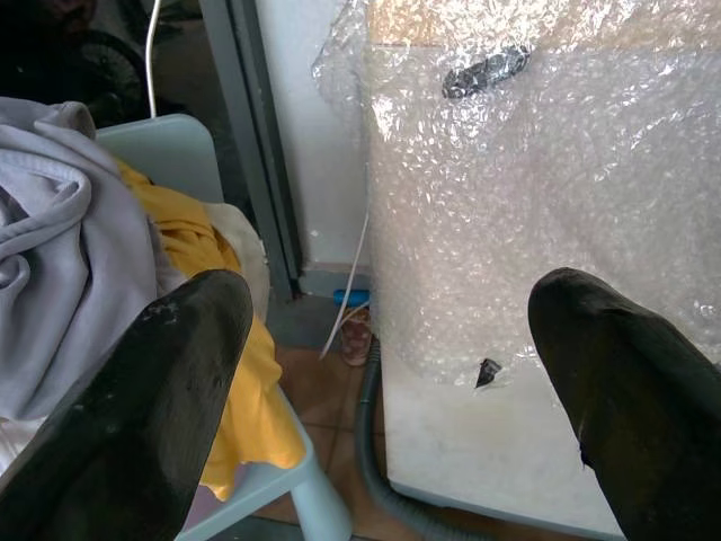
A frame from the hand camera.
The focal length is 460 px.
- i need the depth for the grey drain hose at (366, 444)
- ~36.1 in
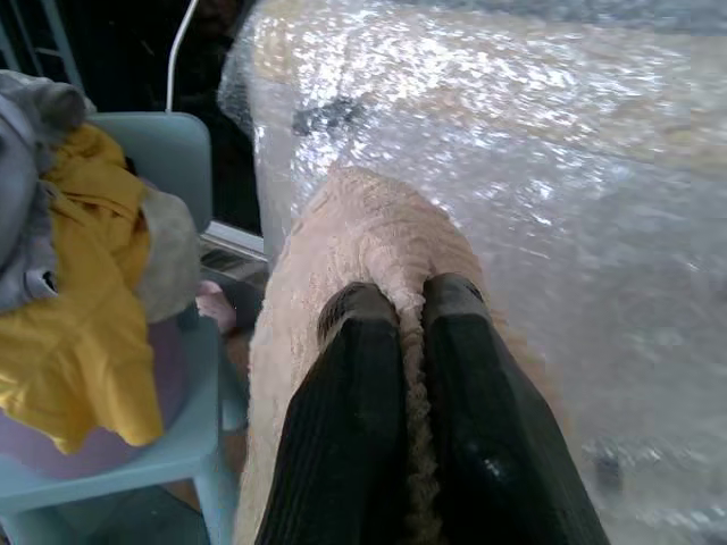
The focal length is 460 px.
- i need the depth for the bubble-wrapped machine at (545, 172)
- ~10.0 in
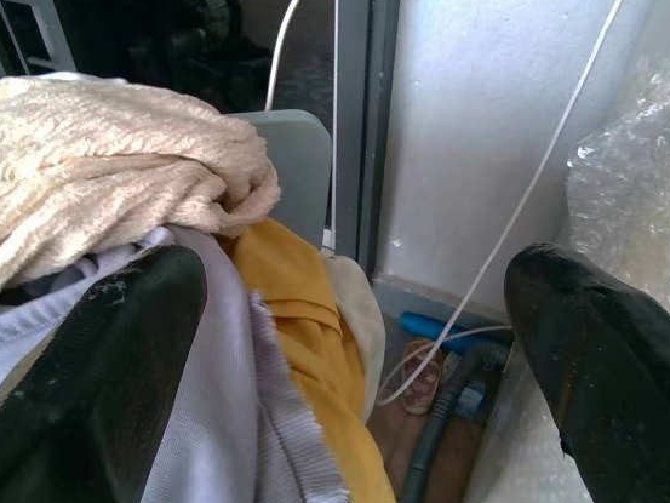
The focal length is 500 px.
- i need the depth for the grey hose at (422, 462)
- ~33.3 in
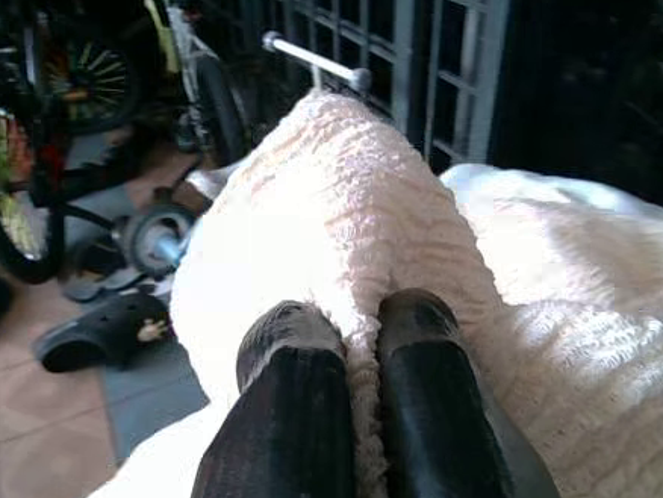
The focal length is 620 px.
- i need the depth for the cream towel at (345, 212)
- ~4.2 in
